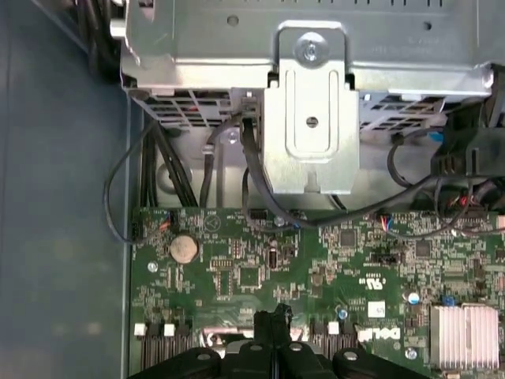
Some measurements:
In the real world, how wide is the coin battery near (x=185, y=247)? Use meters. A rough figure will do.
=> About 0.02 meters
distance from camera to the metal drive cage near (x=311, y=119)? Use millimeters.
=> About 161 millimeters
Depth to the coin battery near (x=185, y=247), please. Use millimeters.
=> About 231 millimeters
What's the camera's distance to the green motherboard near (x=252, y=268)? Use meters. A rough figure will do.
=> About 0.24 meters
